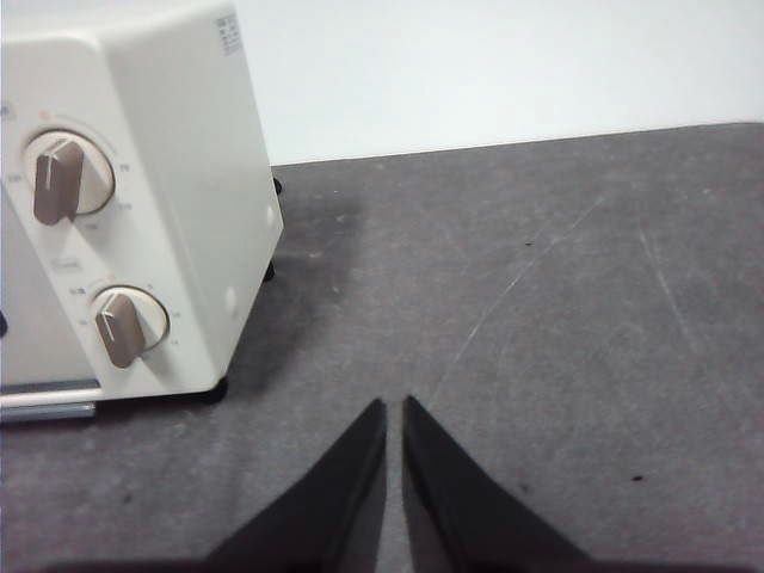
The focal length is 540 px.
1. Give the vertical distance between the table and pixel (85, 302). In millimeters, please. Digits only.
88
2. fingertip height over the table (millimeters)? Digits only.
128
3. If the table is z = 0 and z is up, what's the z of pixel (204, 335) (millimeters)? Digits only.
62
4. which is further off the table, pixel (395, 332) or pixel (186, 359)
pixel (186, 359)
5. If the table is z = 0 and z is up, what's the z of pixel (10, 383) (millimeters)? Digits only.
39
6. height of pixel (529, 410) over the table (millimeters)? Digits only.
0
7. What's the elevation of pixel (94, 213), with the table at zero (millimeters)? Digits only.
133
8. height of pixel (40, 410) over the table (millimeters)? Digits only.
22
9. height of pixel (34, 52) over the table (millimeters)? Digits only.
199
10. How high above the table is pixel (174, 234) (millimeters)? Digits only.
117
